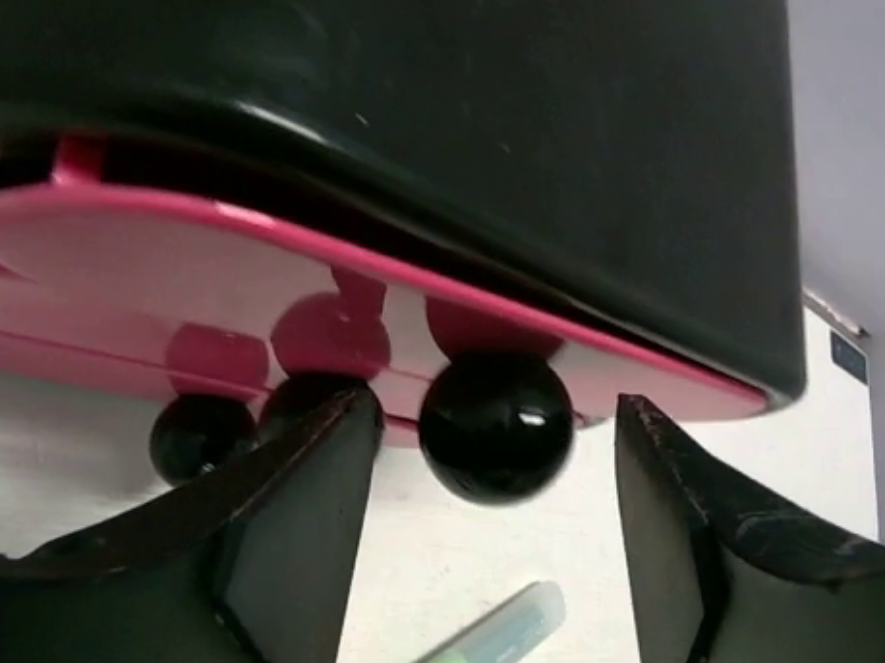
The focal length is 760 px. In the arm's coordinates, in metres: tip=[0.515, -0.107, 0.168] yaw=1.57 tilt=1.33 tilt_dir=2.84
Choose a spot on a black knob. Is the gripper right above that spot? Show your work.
Black knob: pixel (497, 428)
Where the gripper would land: (491, 409)
Offset right in the picture ≈ -0.006 m
Offset up in the picture ≈ -0.005 m
Picture right, in the arm's axes = (cos(yaw), sin(yaw)) = (cos(1.57), sin(1.57)) = (0.001, 1.000)
Picture up, in the arm's axes = (-sin(yaw), cos(yaw)) = (-1.000, 0.001)
Move = offset right * picture right + offset up * picture up = -0.006 * (0.001, 1.000) + (-0.005) * (-1.000, 0.001) = (0.005, -0.006) m
Goal = tip + move = (0.515, -0.107) + (0.005, -0.006) = (0.520, -0.113) m
Length of the move = sqrt(0.005^2 + (-0.006)^2) = 0.008 m
Lined up (within 0.02 m)? 0.008 < 0.02, so yes
